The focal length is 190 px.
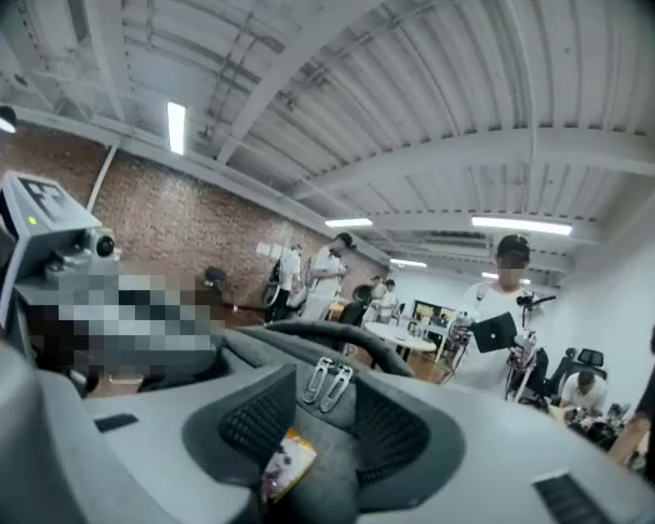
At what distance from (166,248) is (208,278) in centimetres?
101.4

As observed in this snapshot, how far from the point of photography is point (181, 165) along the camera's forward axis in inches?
110.28

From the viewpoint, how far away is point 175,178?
2.894m

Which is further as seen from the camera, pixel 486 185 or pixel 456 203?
pixel 456 203

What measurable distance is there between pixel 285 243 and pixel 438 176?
11.279 ft

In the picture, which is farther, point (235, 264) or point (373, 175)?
point (235, 264)

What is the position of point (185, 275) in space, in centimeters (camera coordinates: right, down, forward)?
(-284.1, 24.9, 326.1)

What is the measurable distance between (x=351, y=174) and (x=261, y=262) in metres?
2.761

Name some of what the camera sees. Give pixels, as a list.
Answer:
- zipper pulls (334, 390)

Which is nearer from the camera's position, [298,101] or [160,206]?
[298,101]

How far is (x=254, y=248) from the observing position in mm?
4084

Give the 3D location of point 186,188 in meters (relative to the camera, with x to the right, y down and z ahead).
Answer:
(-2.716, -1.463, 3.065)

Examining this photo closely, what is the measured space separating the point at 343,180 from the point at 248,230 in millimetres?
2351

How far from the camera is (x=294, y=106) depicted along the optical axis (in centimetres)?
185.0

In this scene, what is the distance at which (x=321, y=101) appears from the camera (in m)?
1.715

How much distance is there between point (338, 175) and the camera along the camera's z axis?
9.463ft

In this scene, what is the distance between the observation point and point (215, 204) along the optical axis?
11.339 ft

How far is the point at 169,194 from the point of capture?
9.457ft
